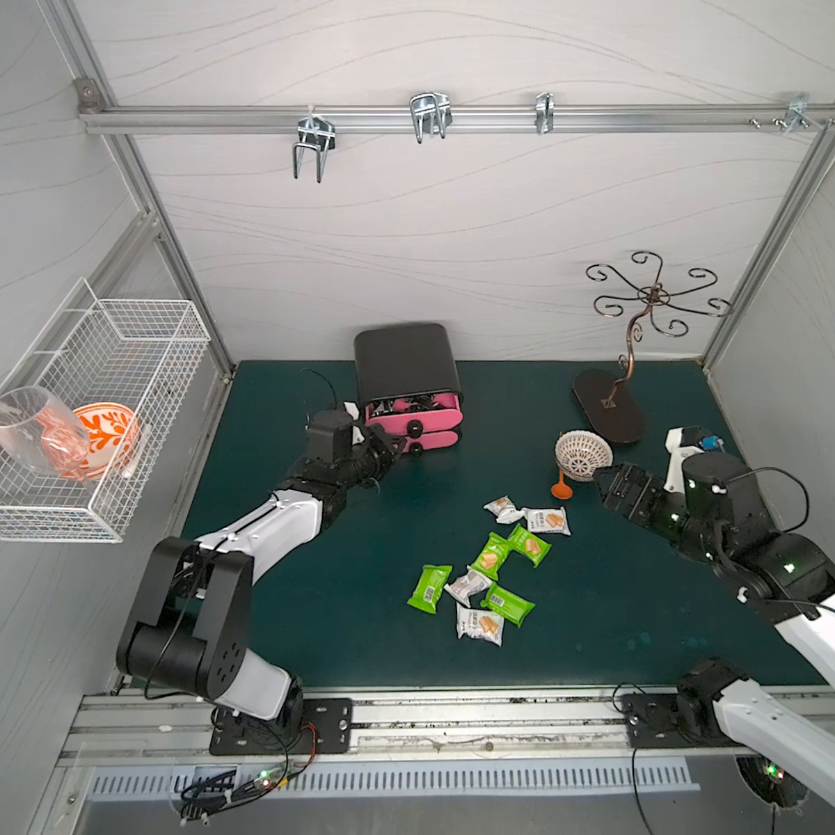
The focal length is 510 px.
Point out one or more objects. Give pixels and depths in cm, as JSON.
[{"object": "white wire basket", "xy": [101, 389], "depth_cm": 76.3}, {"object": "green cookie packet", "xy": [490, 561], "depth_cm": 90.7}, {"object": "black metal jewelry stand", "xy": [618, 422], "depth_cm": 111.0}, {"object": "orange patterned bowl", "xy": [113, 430], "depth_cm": 68.8}]
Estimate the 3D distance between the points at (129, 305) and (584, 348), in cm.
93.1
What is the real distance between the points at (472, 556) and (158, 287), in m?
0.80
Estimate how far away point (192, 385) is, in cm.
77.5
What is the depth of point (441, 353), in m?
1.06
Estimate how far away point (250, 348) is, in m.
1.24
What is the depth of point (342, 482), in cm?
75.2
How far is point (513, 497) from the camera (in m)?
0.99
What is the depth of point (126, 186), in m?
0.90
